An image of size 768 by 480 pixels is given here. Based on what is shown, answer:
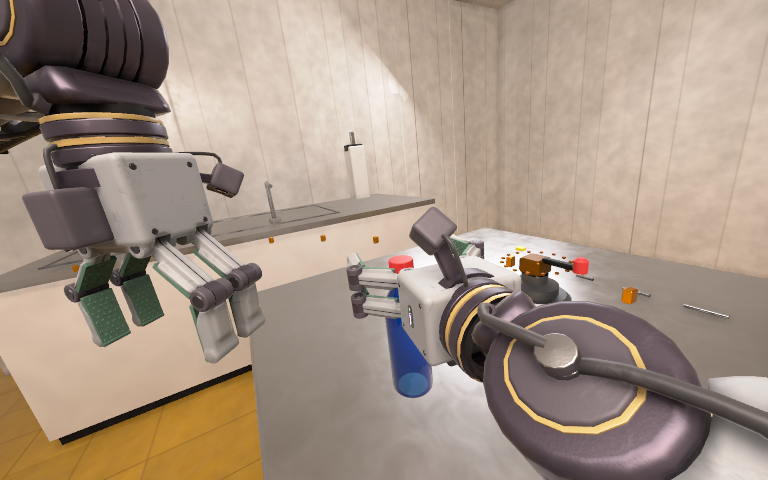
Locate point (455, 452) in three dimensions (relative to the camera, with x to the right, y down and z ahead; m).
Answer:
(0.090, 0.267, 0.343)

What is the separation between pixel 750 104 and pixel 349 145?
318.7 cm

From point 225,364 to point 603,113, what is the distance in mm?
4078

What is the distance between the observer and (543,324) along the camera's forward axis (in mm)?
124

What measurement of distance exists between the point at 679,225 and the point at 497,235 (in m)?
2.636

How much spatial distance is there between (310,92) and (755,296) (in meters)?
3.057

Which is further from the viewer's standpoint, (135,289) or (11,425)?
(11,425)

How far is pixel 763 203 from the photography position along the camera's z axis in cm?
211.8

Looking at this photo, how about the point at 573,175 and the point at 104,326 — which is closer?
the point at 104,326

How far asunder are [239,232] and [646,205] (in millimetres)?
3689

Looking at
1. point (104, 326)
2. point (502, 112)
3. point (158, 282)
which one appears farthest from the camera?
point (502, 112)

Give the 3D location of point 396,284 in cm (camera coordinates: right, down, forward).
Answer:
(1.1, 4.0, 24.3)

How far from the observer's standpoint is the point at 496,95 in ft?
12.677

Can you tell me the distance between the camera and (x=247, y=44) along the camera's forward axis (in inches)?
94.42

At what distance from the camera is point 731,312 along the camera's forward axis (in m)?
0.540

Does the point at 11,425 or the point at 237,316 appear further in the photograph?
the point at 11,425

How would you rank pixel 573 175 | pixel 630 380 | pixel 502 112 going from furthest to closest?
pixel 502 112 > pixel 573 175 > pixel 630 380

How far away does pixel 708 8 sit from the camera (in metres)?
2.141

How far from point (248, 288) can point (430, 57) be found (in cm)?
382.8

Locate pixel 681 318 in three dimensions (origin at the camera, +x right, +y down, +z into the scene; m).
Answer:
(0.587, 0.155, 0.540)

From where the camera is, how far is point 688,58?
89.94 inches

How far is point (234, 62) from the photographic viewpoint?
2378mm

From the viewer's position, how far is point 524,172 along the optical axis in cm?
378.7
